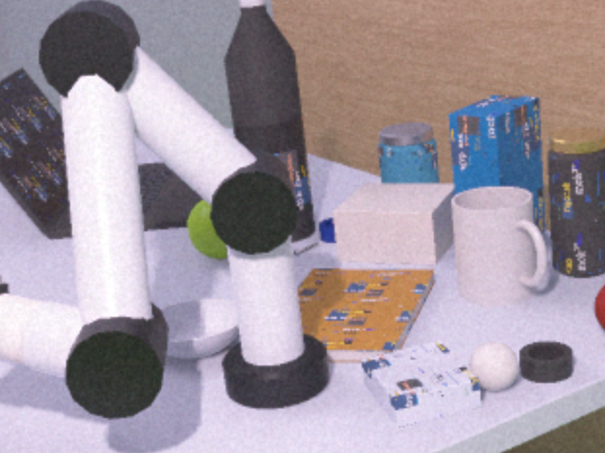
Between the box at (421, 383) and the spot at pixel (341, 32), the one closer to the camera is the box at (421, 383).
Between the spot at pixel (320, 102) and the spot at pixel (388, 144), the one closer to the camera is the spot at pixel (388, 144).
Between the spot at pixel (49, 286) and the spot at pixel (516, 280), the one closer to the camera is the spot at pixel (516, 280).
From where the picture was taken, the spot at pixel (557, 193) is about 1.2 m away.
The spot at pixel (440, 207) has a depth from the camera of 1.3 m.
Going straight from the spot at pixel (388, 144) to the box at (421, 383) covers 0.5 m.
